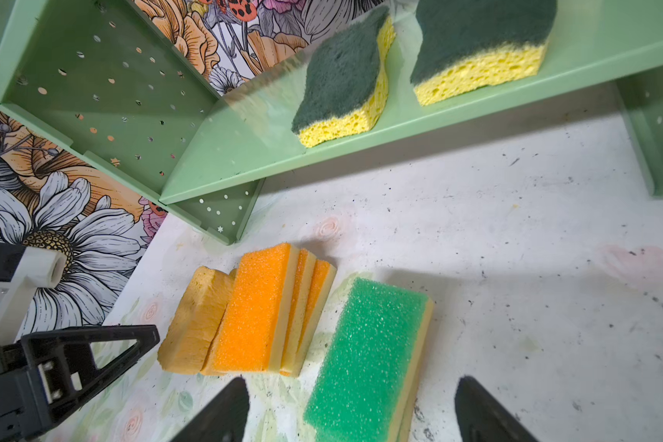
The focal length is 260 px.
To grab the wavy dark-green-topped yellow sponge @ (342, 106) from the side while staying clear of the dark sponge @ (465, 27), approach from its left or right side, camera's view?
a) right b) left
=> b
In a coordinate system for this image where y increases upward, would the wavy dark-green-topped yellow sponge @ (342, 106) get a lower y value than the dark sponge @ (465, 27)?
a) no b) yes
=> b
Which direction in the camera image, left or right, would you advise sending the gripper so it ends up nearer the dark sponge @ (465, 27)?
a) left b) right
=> b
